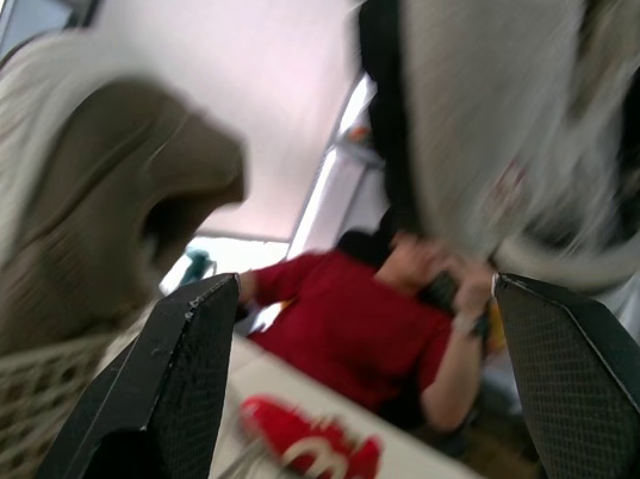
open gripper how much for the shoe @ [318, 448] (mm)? approximately 55 millimeters
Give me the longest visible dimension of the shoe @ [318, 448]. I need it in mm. approximately 157 millimeters
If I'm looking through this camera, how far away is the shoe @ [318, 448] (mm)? approximately 479 millimeters
